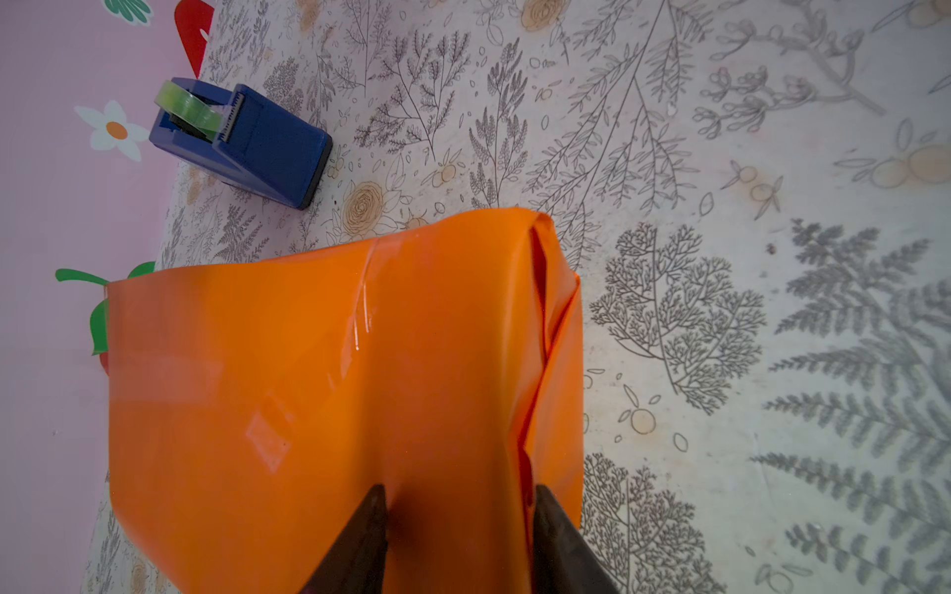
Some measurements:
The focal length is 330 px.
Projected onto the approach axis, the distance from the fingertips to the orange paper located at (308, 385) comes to 3.0 cm.
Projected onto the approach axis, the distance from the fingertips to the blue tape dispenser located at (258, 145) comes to 19.6 cm.
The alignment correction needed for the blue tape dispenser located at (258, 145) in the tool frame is 13.8 cm to the left and 8.1 cm up.
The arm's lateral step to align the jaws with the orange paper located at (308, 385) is 5.1 cm to the left.
